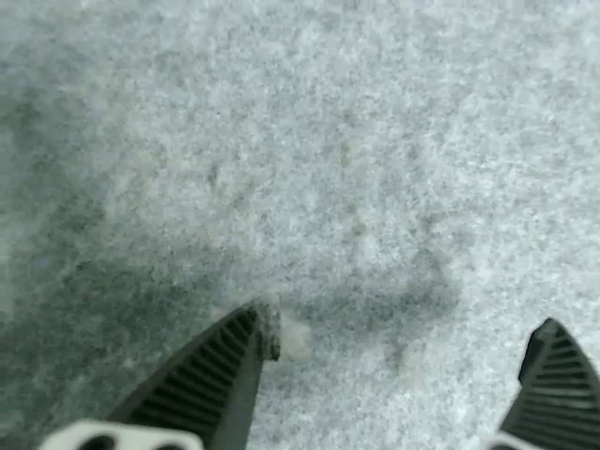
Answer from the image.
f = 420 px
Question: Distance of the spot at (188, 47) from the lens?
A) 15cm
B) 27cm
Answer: A

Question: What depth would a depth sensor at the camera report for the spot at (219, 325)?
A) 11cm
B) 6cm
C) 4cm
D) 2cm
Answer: A

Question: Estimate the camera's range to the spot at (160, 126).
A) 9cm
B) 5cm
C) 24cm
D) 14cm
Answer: D

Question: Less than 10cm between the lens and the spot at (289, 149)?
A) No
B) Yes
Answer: A

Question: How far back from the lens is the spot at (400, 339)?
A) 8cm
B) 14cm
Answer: B

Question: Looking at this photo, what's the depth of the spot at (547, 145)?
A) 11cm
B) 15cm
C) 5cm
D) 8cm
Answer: B

